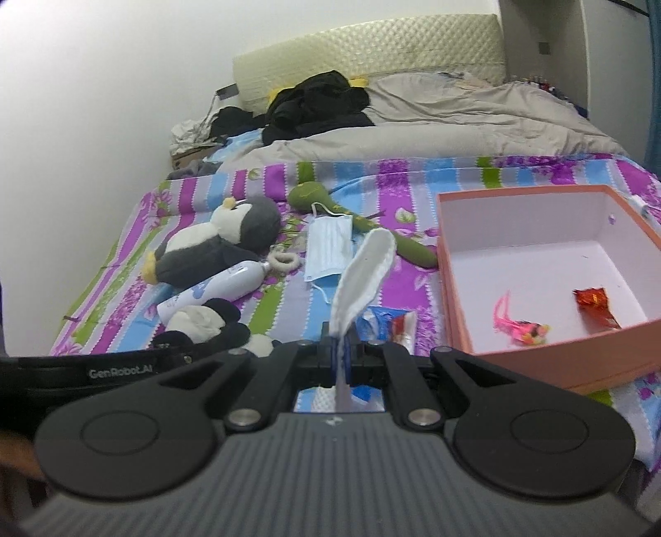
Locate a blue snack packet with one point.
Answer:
(388, 324)

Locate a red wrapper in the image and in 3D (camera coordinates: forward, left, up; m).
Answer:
[595, 304], at (0.325, -0.380, -0.073)

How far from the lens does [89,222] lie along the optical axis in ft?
3.672

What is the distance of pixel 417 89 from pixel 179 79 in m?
1.754

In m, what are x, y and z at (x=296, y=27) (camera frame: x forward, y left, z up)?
(1.660, 0.270, 1.548)

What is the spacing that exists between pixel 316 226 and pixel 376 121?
0.652 meters

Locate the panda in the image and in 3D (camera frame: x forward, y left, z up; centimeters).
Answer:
(203,324), at (22.1, 10.4, -5.5)

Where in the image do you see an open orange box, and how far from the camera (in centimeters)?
(455, 289), 29.6 centimeters

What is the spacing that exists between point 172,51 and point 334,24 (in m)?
1.190

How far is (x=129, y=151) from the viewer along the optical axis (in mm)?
1388

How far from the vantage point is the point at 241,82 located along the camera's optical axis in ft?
6.108

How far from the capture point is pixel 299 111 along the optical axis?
1.127 m

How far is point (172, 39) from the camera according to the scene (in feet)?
5.333

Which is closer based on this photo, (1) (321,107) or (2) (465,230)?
(2) (465,230)

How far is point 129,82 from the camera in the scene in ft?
4.273

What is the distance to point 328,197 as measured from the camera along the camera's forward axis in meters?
0.734

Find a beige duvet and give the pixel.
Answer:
(434, 124)

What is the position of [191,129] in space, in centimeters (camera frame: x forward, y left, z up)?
(174.6, 95.7, 82.4)

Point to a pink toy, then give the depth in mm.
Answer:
(521,326), 344 mm

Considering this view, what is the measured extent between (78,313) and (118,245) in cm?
30.3

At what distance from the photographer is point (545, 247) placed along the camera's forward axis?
47.1 centimetres

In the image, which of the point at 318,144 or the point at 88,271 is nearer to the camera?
the point at 318,144
